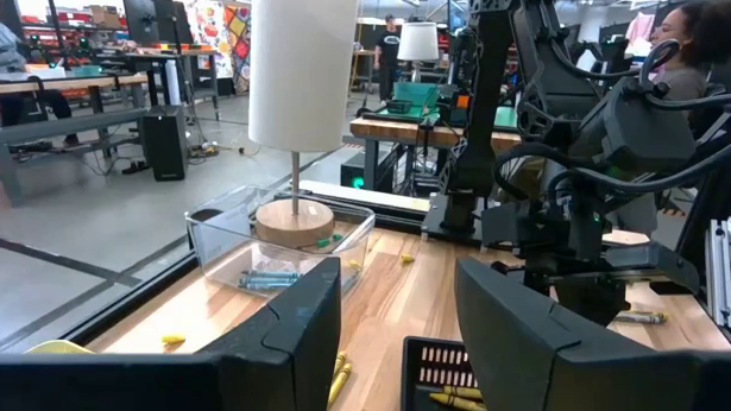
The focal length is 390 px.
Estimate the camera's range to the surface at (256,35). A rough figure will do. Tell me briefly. About 56 centimetres.
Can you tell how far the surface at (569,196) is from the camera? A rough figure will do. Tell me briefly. Around 34 centimetres.
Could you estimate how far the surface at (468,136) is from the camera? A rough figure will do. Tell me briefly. Approximately 63 centimetres.
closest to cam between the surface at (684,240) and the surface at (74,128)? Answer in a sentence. The closer one is the surface at (684,240).
